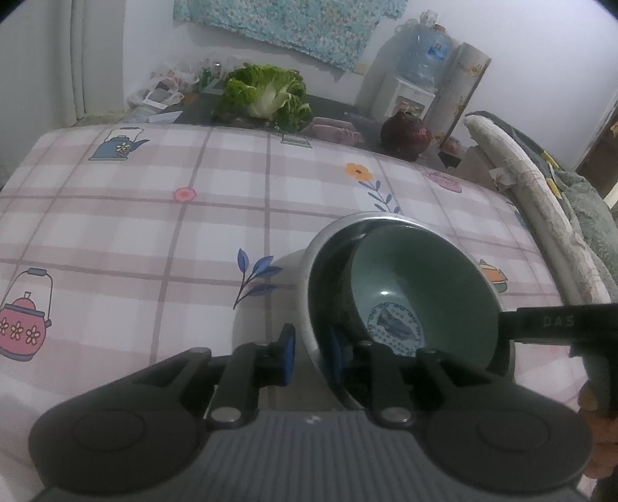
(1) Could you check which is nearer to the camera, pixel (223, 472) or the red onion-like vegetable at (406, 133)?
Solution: Pixel (223, 472) is nearer the lens.
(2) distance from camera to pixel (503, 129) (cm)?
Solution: 59.0 centimeters, roughly.
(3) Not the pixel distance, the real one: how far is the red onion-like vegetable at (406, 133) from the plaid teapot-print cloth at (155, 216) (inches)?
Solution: Close to 17.6 inches.
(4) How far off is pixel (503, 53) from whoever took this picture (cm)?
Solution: 125.8 centimeters from the camera.
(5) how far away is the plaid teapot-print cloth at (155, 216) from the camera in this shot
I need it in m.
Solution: Roughly 0.215 meters.
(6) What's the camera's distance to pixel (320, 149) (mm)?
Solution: 345 millimeters, roughly.
